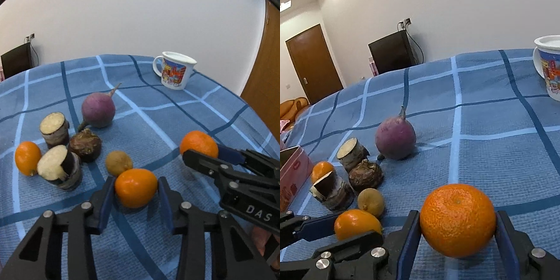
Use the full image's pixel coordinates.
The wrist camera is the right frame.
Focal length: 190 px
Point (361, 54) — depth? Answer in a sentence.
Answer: From the lens, point (361, 54) is about 277.6 cm away.
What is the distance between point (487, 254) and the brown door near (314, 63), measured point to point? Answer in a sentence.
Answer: A string stretched from point (487, 254) to the brown door near (314, 63) would measure 463.6 cm.
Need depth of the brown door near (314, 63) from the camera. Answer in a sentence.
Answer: From the viewpoint of this photo, the brown door near (314, 63) is 361.1 cm away.
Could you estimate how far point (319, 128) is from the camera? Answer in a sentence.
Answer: In camera coordinates, point (319, 128) has a depth of 43.1 cm.
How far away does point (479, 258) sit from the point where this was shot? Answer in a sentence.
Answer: The camera's distance to point (479, 258) comes out to 10.7 cm.
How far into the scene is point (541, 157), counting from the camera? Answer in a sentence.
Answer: From where the picture was taken, point (541, 157) is about 16.2 cm away.
